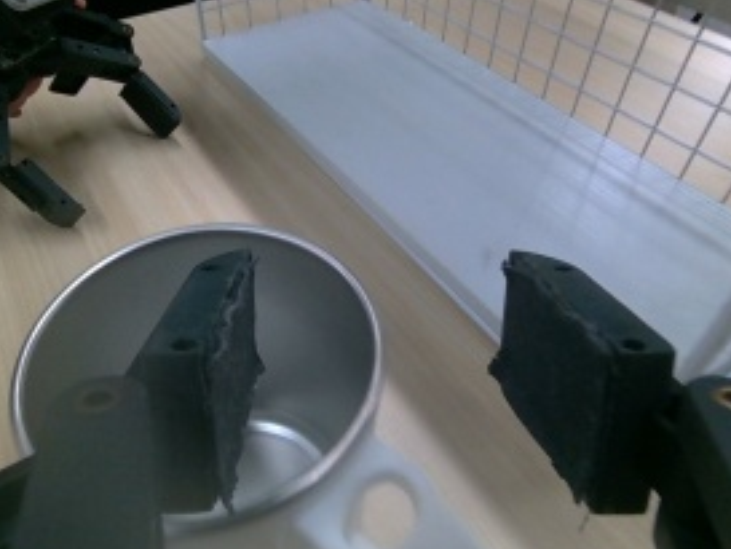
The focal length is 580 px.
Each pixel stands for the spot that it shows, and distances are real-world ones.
Operator: How far does the spot at pixel (65, 266) sit from the spot at pixel (295, 290)?
Robot: 6.7 in.
Operator: From where the camera stands, is the spot at pixel (65, 266) or the spot at pixel (255, 156) closer?
Robot: The spot at pixel (65, 266).
Operator: Let me know the depth of the spot at pixel (352, 175).
Robot: 12.6 in.
Operator: So how far away from us is the spot at pixel (295, 290) in this picture?
Robot: 7.2 in.
